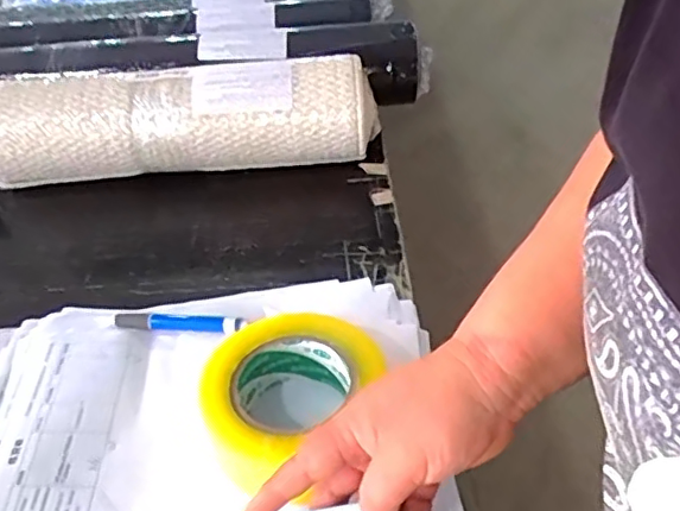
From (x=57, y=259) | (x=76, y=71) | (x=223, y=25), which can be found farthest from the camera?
(x=223, y=25)

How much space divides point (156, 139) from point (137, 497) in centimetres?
36.9

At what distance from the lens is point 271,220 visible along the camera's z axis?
0.66 metres

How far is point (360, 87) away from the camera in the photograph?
68.1 cm

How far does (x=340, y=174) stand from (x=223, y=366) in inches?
12.33

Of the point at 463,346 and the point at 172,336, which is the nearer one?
the point at 463,346

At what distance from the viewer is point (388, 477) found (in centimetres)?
34.0

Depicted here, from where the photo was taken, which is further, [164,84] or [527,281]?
[164,84]

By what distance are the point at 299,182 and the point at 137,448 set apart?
0.34 metres

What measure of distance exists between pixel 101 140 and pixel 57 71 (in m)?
0.13

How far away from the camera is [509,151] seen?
7.782 feet

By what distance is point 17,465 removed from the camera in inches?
17.64

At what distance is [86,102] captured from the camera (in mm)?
668

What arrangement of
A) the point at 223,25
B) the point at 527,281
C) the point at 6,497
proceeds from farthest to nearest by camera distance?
the point at 223,25
the point at 6,497
the point at 527,281

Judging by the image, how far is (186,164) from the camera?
0.71m

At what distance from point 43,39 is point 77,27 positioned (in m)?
0.05

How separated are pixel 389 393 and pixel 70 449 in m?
0.24

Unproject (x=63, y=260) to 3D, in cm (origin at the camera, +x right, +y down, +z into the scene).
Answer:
(-25.8, 0.5, 62.8)

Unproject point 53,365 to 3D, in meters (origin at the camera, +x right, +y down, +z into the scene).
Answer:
(-0.216, 0.083, 0.508)

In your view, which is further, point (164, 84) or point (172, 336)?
point (164, 84)

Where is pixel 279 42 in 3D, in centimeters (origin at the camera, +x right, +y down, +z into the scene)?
(-6.9, -24.4, 77.5)

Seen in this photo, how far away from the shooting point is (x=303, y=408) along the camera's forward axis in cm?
50.1

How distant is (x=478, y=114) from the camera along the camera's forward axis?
89.99 inches
